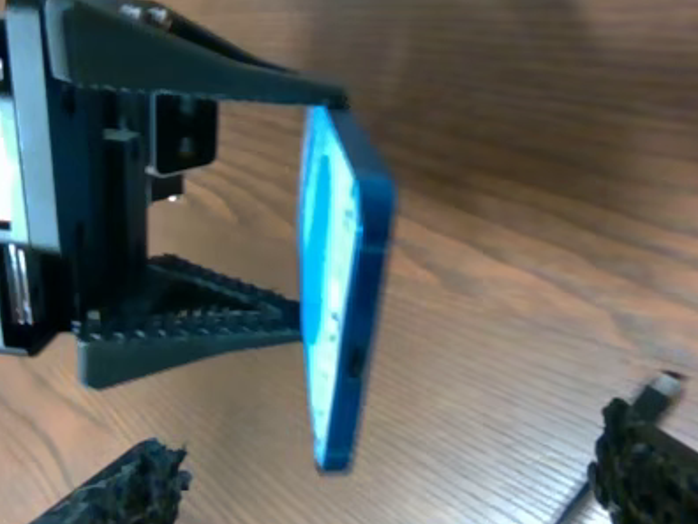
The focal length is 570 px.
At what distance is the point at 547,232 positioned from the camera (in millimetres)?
238

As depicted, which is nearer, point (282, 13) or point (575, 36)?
point (575, 36)

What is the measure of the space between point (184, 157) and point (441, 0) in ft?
0.504

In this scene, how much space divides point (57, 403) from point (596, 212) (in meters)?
0.466

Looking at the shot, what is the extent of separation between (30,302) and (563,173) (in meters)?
0.202

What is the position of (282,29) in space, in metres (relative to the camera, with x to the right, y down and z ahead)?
(-0.042, -0.150, 0.372)

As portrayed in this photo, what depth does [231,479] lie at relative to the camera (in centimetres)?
34.2

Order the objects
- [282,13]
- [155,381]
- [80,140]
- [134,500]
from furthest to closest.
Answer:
1. [155,381]
2. [282,13]
3. [80,140]
4. [134,500]

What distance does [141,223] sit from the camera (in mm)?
219

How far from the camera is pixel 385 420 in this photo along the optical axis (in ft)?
0.910

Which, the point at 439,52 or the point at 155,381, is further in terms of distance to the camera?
the point at 155,381

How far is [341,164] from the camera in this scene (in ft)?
0.404

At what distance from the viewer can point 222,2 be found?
42.1cm

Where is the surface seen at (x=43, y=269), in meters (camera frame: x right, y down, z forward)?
(-0.094, 0.002, 0.178)

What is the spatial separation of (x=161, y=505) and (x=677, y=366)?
0.596 feet

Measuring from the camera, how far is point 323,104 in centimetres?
16.5

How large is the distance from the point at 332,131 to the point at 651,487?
0.100 meters

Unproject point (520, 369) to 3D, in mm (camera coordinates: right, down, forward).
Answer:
(72, 45, 237)

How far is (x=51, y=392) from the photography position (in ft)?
1.659

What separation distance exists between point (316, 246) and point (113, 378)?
0.082 m

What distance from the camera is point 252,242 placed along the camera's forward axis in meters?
0.360

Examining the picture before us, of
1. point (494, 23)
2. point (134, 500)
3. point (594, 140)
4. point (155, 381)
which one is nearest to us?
point (134, 500)

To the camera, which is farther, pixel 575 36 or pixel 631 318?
pixel 575 36
